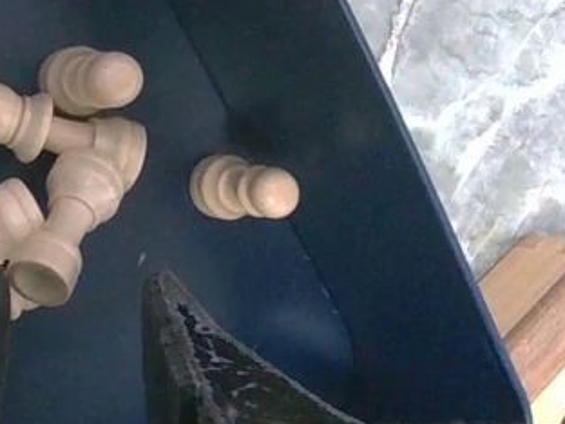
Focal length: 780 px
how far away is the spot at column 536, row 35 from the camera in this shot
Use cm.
25.9cm.
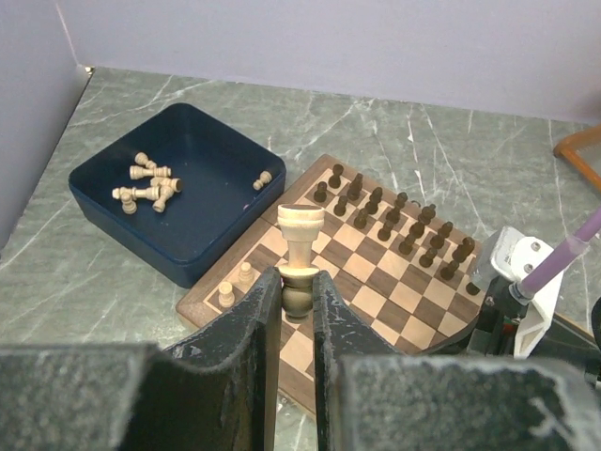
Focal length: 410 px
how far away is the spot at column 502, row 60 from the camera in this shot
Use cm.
62.6cm.
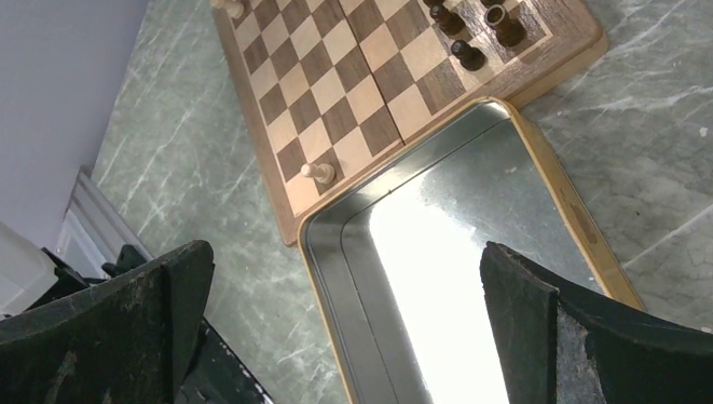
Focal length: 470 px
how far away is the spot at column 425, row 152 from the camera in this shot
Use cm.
33.0cm.
